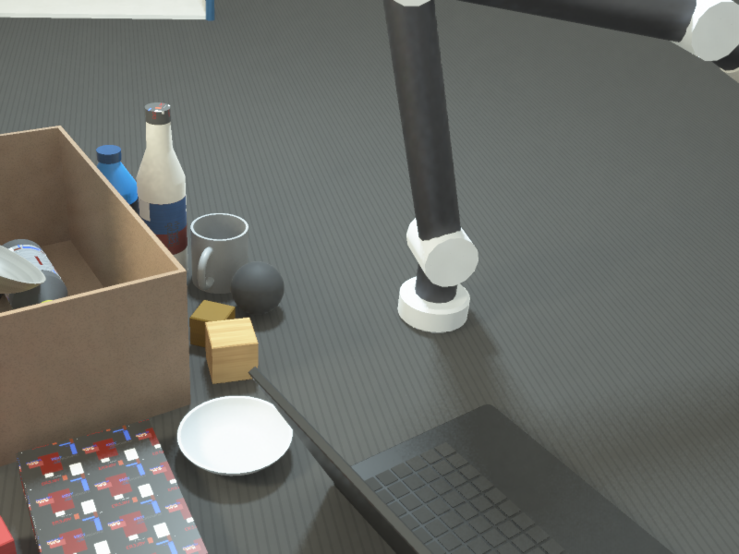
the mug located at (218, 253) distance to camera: 110.8 cm.
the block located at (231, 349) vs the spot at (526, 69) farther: The spot at (526, 69).
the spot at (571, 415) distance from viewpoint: 98.9 cm.
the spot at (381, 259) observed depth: 124.7 cm.
